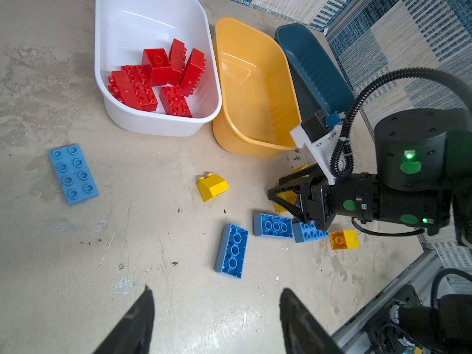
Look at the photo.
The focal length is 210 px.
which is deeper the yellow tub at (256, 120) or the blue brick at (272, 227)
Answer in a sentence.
In this photo, of the yellow tub at (256, 120) and the blue brick at (272, 227), the more distant one is the yellow tub.
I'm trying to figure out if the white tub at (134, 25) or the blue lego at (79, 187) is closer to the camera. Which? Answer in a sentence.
The white tub at (134, 25) and the blue lego at (79, 187) differ in depth, and the closer of them is the blue lego.
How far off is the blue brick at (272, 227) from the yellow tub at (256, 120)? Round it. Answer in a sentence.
The direct distance between the yellow tub at (256, 120) and the blue brick at (272, 227) works out to 0.20 meters.
